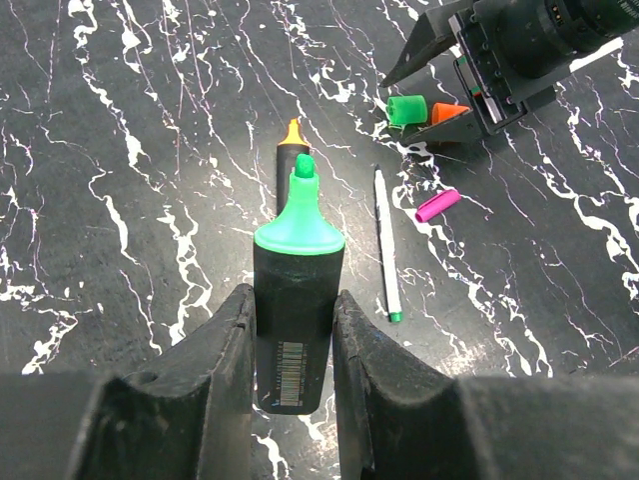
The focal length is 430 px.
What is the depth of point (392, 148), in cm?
38.6
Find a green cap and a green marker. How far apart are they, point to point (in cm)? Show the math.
Green cap: pixel (404, 107), depth ≈ 38.0 cm
Green marker: pixel (299, 244), depth ≈ 12.4 cm
Offset in the image plane ≈ 15.2 cm
Depth offset = 38.0 − 12.4 = 25.6 cm
Distance = √(offset in the image plane² + depth offset²) = √(15.2² + 25.6²) = 29.8 cm
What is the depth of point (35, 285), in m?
0.328
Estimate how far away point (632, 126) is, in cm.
41.7
